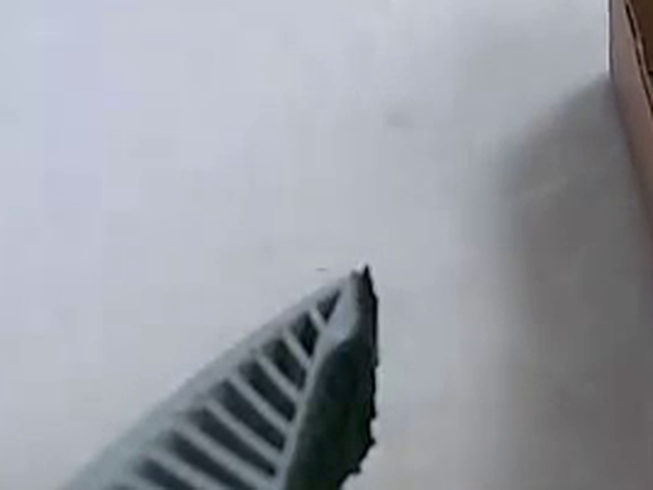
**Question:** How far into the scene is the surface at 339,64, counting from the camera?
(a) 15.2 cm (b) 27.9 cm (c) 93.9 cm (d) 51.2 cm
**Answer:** (b)

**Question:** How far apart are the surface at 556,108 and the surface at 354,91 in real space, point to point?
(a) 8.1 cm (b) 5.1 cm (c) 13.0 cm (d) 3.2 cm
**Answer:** (b)

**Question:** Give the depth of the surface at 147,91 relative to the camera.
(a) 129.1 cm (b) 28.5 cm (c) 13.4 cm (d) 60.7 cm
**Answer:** (b)

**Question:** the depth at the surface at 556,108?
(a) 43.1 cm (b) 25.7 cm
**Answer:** (b)

